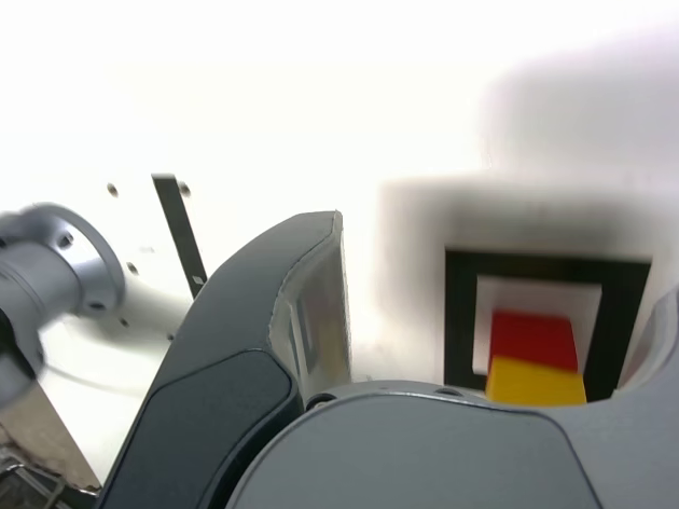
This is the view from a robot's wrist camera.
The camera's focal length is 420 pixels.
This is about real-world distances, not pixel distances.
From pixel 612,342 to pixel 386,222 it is 139 mm.
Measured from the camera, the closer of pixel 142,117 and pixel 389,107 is pixel 389,107.
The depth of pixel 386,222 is 238 mm.
